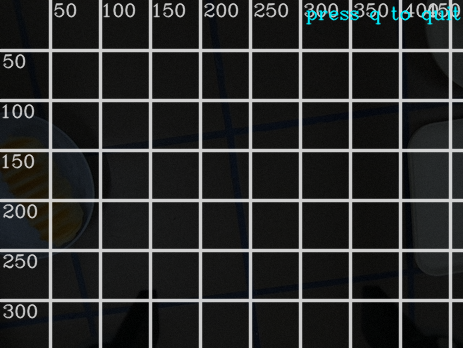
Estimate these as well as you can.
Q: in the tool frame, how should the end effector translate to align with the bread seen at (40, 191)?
0.259 m left; 0.012 m up
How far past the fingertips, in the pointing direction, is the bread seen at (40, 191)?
0.268 m
